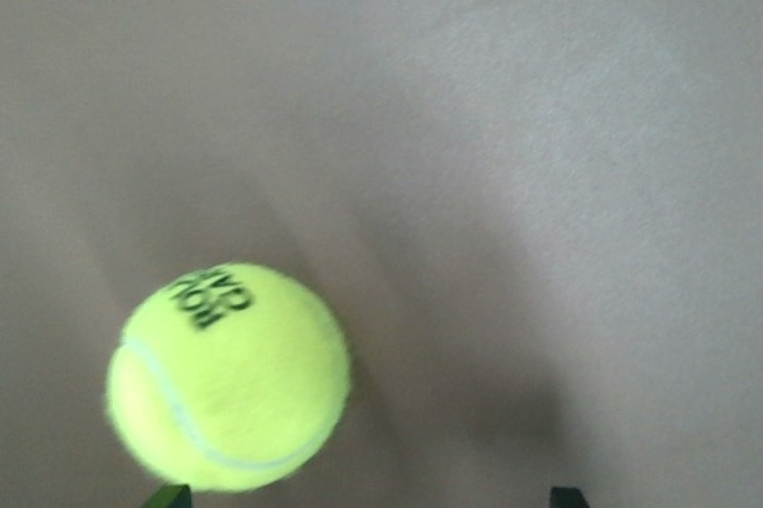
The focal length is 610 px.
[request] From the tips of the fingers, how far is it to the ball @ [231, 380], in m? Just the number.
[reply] 0.052
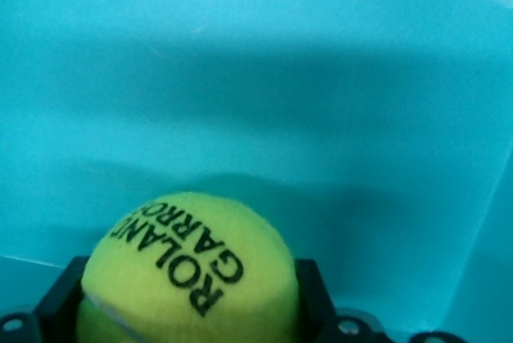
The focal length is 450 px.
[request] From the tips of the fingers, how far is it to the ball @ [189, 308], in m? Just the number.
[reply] 0.048
